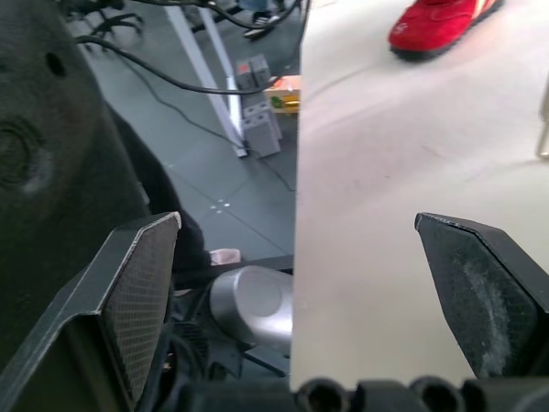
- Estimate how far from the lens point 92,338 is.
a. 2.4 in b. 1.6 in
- a
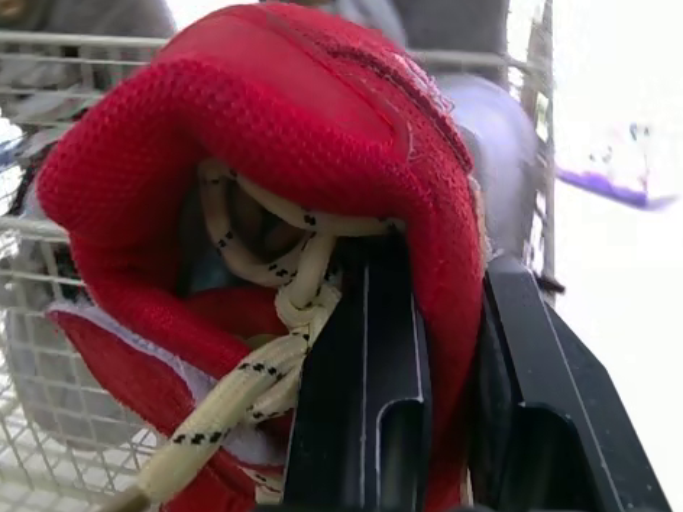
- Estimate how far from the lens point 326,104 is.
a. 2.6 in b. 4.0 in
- a
